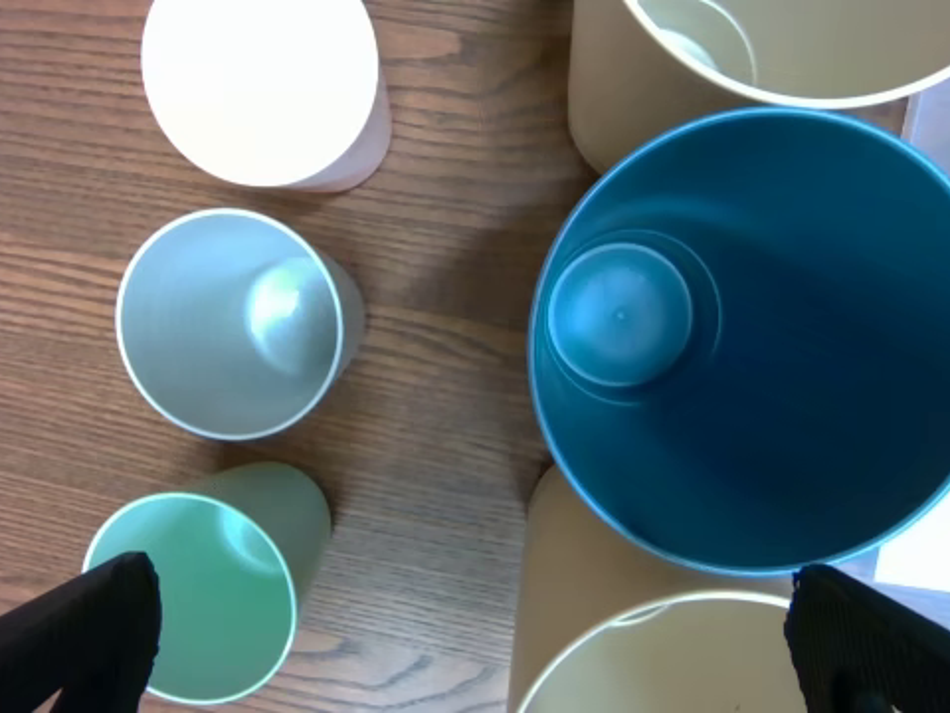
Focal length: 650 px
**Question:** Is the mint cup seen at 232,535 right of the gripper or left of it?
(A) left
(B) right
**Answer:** A

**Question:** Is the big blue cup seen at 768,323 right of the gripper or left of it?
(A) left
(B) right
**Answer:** B

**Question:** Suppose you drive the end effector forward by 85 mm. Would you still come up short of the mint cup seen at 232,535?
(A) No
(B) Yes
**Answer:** B

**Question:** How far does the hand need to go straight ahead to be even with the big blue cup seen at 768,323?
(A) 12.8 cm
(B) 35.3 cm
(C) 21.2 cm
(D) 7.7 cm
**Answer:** A

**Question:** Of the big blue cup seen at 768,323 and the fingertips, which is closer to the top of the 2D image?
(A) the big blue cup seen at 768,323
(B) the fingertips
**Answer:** A

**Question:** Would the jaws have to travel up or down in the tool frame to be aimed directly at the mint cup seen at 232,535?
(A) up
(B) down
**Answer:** B

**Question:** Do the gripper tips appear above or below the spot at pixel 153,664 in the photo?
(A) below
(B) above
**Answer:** B

